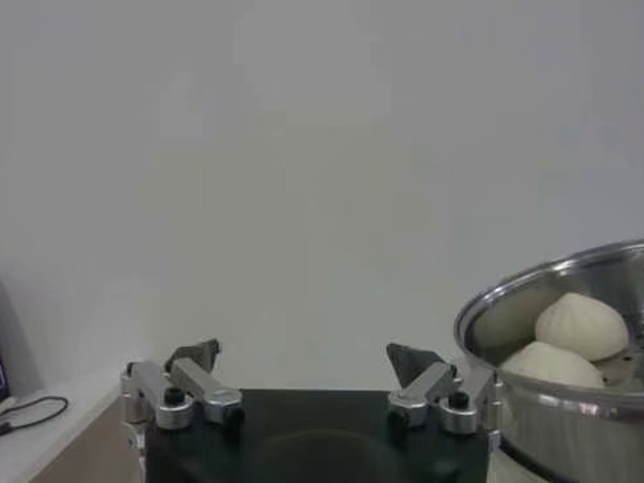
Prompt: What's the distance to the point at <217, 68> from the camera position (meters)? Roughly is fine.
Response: That's 0.67 m.

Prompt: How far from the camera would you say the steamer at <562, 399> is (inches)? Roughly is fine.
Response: Roughly 10 in.

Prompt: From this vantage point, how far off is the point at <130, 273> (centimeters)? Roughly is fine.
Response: It's roughly 71 cm from the lens.

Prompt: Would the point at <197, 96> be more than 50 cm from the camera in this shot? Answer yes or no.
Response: Yes

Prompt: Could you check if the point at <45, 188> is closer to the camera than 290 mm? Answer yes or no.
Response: No

